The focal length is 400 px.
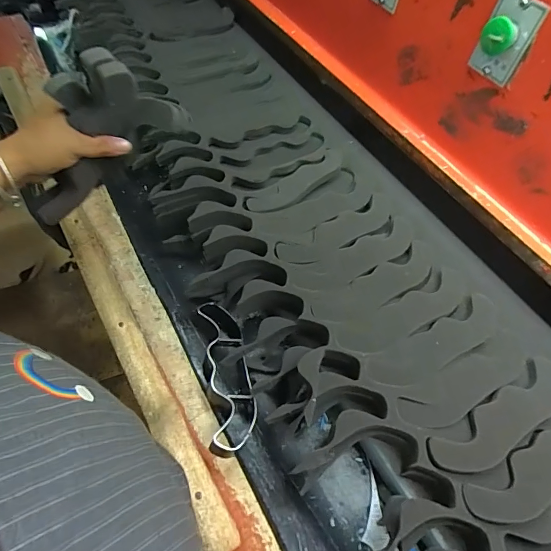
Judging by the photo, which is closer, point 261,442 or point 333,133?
point 261,442

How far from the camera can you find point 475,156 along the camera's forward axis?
57.5cm

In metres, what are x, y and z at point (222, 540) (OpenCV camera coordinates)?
(-0.054, 0.272, 0.413)

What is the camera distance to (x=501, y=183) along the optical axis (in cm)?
55.2

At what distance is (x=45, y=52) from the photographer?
93.9cm

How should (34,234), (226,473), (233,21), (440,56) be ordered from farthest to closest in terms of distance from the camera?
(34,234) > (233,21) > (440,56) > (226,473)

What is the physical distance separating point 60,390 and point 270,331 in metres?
0.286

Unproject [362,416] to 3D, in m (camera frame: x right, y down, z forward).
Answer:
(0.098, 0.159, 0.453)

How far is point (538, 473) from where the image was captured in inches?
16.69

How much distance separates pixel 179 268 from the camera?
2.083ft

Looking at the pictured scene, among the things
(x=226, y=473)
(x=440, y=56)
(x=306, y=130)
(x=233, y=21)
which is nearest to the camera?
(x=226, y=473)

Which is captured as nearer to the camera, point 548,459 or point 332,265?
point 548,459

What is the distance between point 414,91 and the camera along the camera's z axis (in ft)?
2.026

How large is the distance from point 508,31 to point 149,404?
602 millimetres

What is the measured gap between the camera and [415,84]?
2.005 feet

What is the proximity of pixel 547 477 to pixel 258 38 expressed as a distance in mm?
911

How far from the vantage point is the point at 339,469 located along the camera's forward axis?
51.0 centimetres

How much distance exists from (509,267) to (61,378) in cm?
65.1

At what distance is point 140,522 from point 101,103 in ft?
1.216

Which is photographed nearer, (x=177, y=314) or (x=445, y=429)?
(x=445, y=429)

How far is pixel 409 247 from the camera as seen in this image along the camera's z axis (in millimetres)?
590

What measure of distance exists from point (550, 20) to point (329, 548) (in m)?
0.628

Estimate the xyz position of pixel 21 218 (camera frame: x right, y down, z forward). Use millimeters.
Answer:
(-982, -219, 1554)
